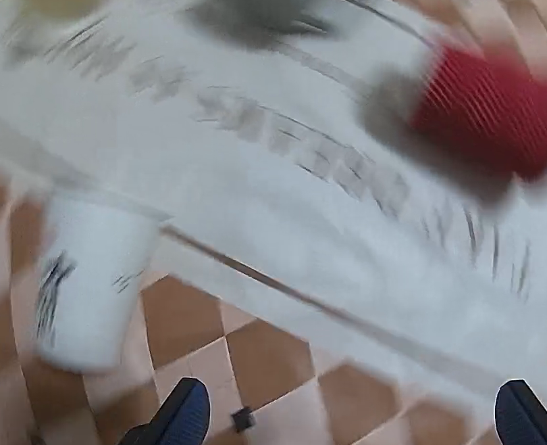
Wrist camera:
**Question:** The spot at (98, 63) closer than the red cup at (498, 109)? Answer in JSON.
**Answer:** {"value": false}

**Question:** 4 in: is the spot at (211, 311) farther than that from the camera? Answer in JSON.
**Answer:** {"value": true}

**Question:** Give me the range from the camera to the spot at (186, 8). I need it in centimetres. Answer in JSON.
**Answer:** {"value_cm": 24.2}

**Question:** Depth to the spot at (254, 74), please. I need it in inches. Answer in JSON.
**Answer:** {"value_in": 9.3}

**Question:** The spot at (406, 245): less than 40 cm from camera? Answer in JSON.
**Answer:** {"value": true}

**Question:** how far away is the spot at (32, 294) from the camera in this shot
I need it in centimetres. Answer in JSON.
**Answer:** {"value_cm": 20.0}

